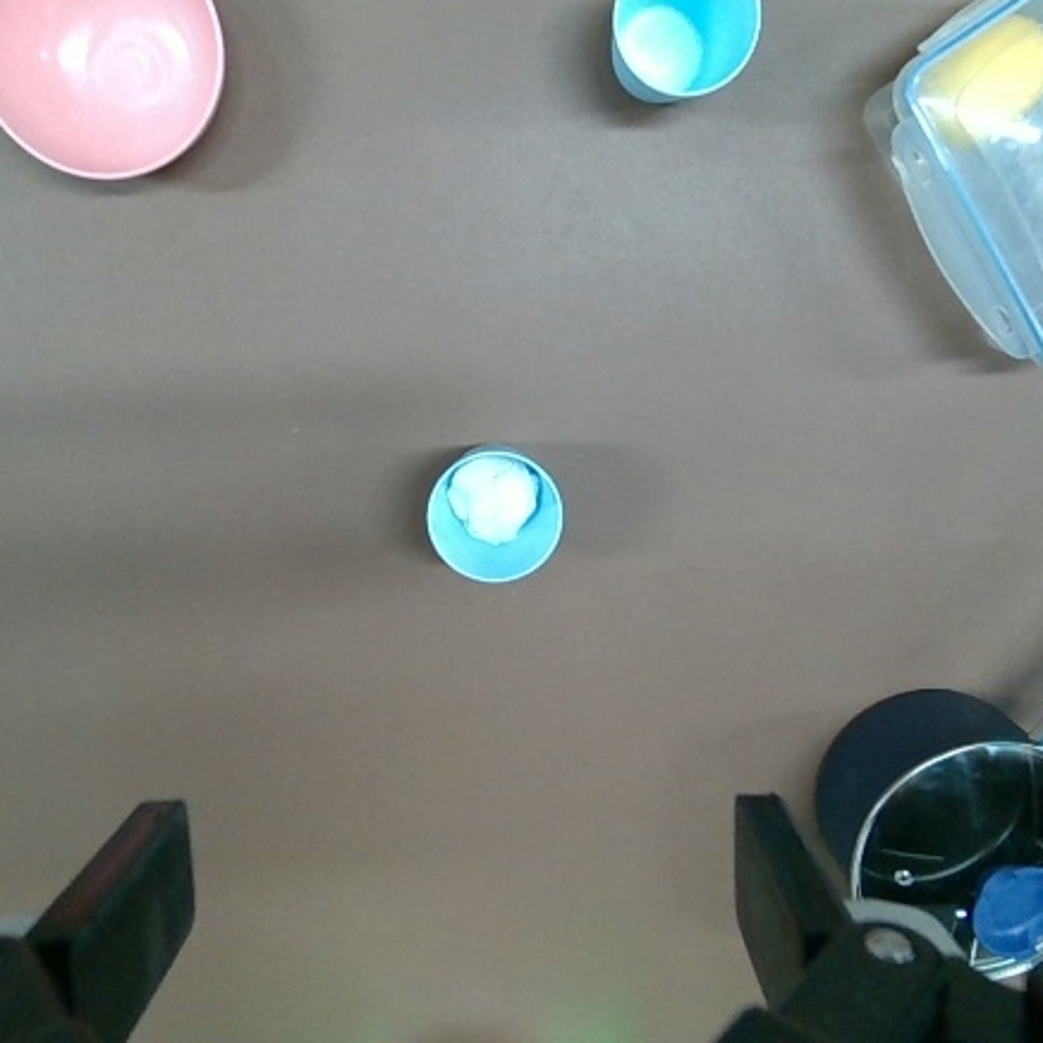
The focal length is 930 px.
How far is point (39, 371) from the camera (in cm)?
58.0
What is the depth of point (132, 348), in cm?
57.9
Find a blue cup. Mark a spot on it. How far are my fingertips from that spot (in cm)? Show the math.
Where the fingertips would meet: pixel (466, 809), depth ≈ 16.4 cm
Blue cup: pixel (690, 1), depth ≈ 53.7 cm
Forward = object depth − fingertip depth = 53.7 − 16.4 = 37.3 cm
Right of the fingertips ≈ 10.6 cm
Down from the fingertips ≈ -33.5 cm
Total distance = √(forward² + right² + down²) = √(37.3² + 10.6² + (-33.5)²) = 51.2 cm
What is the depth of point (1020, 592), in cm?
64.0
